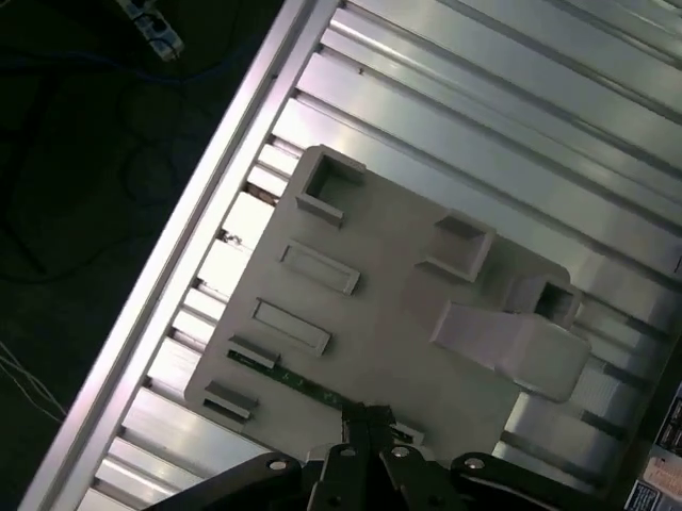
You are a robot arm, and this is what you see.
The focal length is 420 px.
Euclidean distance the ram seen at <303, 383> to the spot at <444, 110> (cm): 22.7
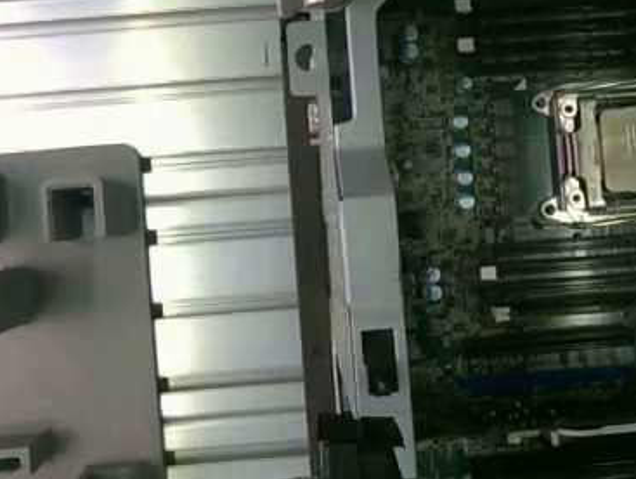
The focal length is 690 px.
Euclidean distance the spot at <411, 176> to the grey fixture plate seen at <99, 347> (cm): 18.8
